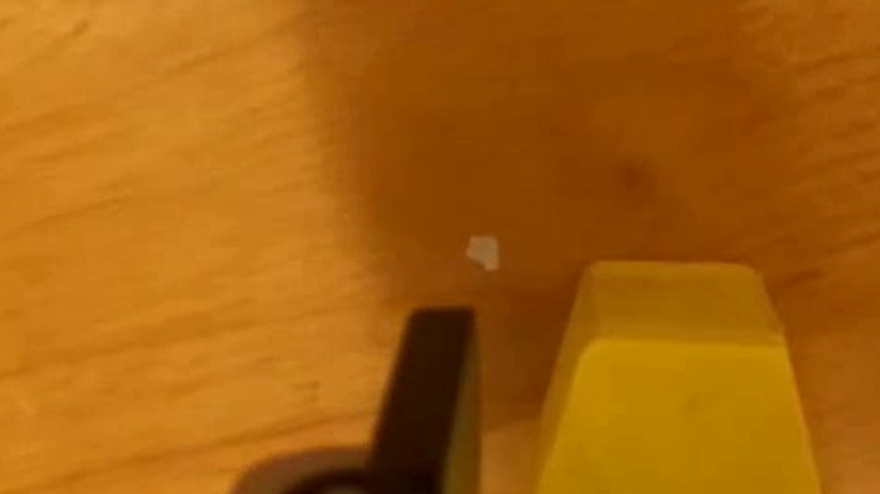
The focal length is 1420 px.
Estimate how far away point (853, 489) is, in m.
0.235
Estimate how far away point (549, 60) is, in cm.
21.8
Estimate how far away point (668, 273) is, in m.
0.219
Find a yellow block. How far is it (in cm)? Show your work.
Position in the image: (676, 483)
Edge pixels: (543, 433), (805, 433)
Size in pixels = 805 − 543 = 262 px
Physical size ≈ 3.6 cm
Distance = focal length × physical size ÷ size in pixels = 1420 × 3.6 ÷ 262 = 19.5 cm
